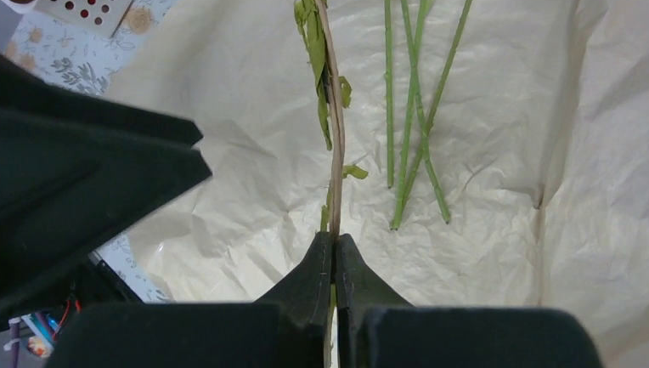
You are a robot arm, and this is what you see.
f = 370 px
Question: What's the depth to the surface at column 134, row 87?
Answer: 39.8 centimetres

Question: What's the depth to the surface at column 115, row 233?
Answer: 12.9 centimetres

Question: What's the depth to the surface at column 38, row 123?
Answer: 11.3 centimetres

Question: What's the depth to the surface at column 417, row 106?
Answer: 30.2 centimetres

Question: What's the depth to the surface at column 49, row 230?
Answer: 12.1 centimetres

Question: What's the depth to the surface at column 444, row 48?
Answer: 30.1 centimetres

